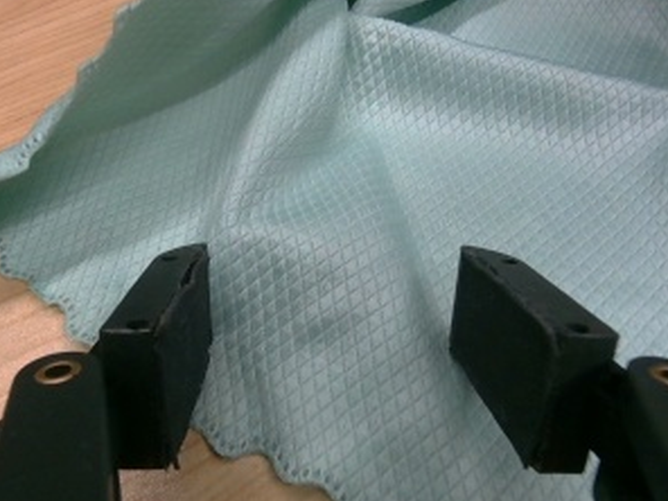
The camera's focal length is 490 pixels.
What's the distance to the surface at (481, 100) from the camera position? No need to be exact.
approximately 14 centimetres
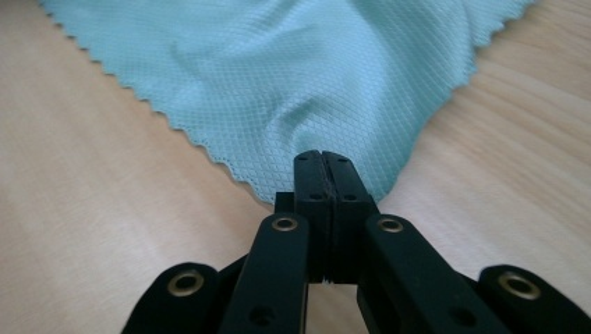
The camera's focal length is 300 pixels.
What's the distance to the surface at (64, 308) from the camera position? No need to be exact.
approximately 11 centimetres
